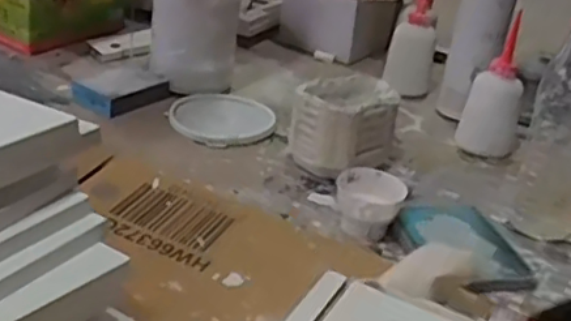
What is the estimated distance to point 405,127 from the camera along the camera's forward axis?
93.8 cm

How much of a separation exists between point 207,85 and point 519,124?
38.6 centimetres

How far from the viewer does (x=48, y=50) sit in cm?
100.1

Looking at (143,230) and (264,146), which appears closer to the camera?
(143,230)

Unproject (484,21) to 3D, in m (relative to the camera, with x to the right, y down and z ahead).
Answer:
(0.236, -0.166, 0.907)

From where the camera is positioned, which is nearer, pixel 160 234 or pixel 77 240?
pixel 77 240

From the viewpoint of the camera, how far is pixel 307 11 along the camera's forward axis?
1.14 metres

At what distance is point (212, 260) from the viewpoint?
62.8cm

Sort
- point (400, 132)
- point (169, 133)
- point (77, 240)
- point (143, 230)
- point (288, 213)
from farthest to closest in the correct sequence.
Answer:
point (400, 132) → point (169, 133) → point (288, 213) → point (143, 230) → point (77, 240)

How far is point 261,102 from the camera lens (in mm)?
948

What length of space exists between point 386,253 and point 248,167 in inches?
7.14

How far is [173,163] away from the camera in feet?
2.53

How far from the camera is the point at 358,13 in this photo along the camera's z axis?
1078mm

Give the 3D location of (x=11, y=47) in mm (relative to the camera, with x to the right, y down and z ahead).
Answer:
(-368, -151, 977)

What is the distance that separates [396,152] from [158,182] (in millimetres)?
289

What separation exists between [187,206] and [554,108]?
1.213ft

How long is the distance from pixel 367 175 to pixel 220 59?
0.30 meters

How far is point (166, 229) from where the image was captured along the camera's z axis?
0.66 m

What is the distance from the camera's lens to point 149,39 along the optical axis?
3.152 ft

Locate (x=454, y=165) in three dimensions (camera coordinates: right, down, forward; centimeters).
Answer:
(19.2, 0.5, 87.2)

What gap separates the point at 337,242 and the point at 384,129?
16.8 cm

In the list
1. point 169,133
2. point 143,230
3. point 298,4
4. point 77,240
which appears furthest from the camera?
point 298,4

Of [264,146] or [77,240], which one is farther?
[264,146]
